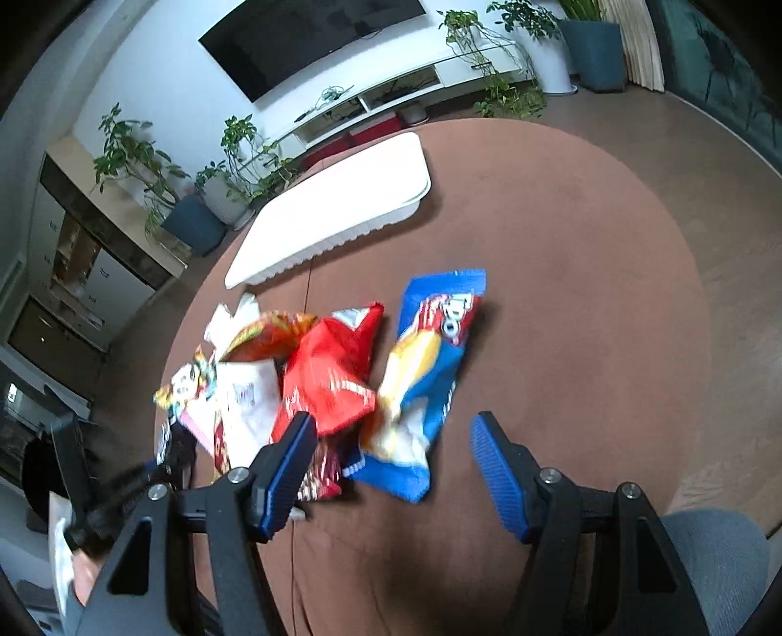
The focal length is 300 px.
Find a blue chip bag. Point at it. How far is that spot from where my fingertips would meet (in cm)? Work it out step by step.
Where the fingertips would meet: at (394, 421), depth ~ 12.9 cm
Blue chip bag: at (397, 436), depth ~ 14.6 cm
Ahead = object depth - fingertip depth = 14.6 - 12.9 = 1.7 cm
Right of the fingertips ~ 0.2 cm
Down from the fingertips ~ 1.2 cm
Distance = sqrt(ahead**2 + right**2 + down**2) = sqrt(1.7**2 + 0.2**2 + 1.2**2) = 2.1 cm
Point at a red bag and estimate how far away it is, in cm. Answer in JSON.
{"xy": [324, 383], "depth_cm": 14.6}
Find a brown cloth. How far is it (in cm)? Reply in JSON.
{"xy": [587, 358], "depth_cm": 13.9}
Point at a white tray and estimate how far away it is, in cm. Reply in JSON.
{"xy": [379, 186], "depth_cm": 30.2}
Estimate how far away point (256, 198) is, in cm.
201.4
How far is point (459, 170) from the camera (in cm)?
29.4
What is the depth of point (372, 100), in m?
1.541
